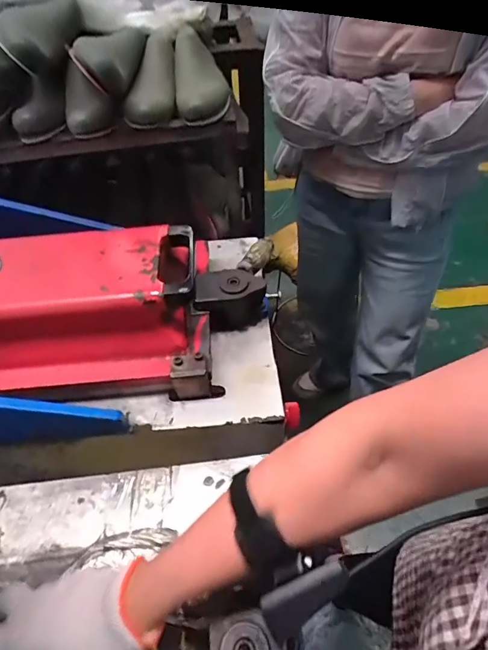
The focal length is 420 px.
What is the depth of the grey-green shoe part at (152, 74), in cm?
72.2
